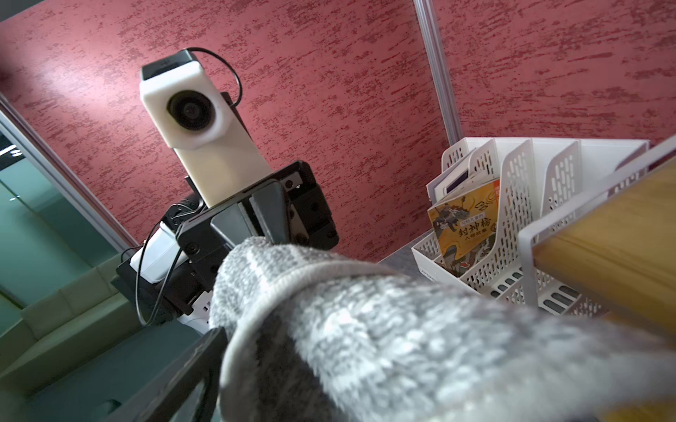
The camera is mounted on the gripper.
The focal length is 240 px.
[INFO] sideways and up-down end effector shift to the cloth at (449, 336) (centimeters; positive means right and down): (+2.0, -5.0)
